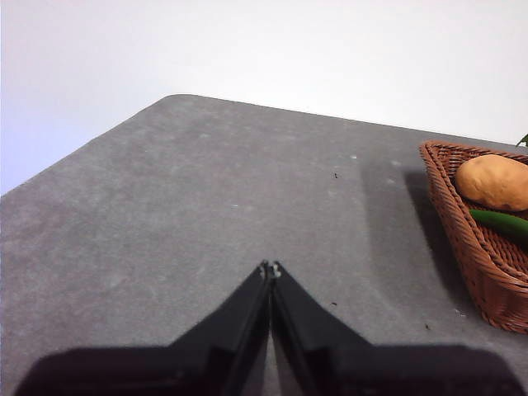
Input: If you stood in front of the camera, facing it, which way, right or left, would you turn your head to look straight at the pepper near <510, 226>?
a) right
b) left
Output: b) left
Input: Want the basket near <492, 263> farther from the image centre? Push it from which side, left or right?
a) right
b) left
Output: b) left
